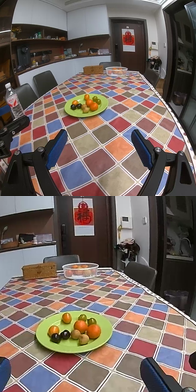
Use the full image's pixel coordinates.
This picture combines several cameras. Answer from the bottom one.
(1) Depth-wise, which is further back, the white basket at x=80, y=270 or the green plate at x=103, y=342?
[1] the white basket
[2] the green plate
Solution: [1] the white basket
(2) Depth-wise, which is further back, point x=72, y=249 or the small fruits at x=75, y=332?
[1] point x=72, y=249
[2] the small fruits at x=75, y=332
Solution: [1] point x=72, y=249
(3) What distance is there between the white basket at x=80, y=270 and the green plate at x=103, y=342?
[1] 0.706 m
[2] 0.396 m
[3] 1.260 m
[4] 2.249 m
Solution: [1] 0.706 m
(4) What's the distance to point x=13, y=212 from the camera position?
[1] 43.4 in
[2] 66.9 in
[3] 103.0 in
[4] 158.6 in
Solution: [2] 66.9 in
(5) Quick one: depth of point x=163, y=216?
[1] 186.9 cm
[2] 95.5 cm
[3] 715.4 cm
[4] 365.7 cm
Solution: [1] 186.9 cm
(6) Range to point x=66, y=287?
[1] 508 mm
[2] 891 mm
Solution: [2] 891 mm
